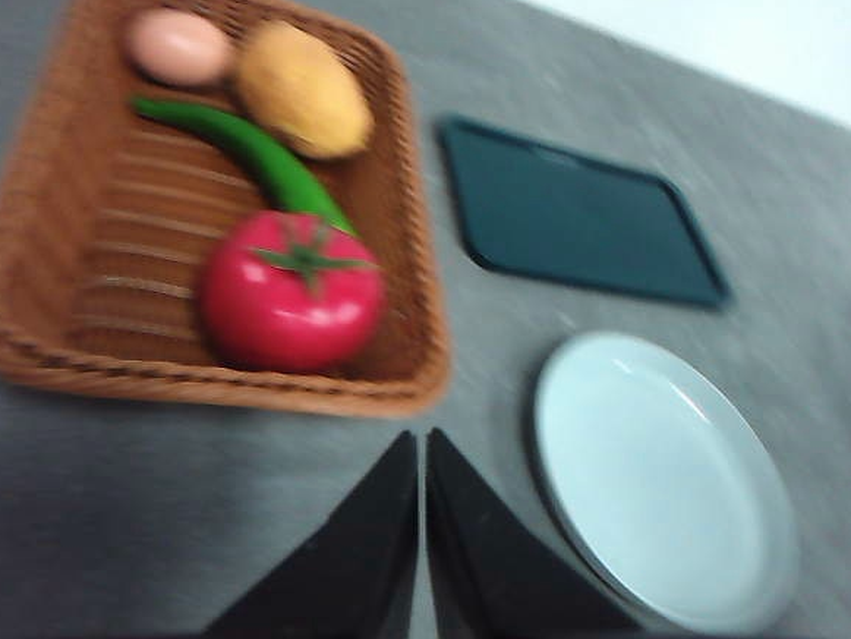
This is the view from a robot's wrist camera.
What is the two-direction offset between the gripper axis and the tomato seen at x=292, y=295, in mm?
56 millimeters left; 29 millimeters down

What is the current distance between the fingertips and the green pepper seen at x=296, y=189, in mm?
265 millimeters

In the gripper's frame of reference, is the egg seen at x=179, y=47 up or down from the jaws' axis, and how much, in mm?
67 millimeters up

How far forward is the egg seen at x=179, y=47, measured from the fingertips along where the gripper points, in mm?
306 millimeters

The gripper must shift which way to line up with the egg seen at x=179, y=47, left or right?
left

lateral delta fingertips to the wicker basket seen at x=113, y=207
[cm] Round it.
16 centimeters left

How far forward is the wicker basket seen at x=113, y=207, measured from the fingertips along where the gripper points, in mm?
233 millimeters

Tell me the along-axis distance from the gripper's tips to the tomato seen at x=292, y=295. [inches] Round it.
6 inches

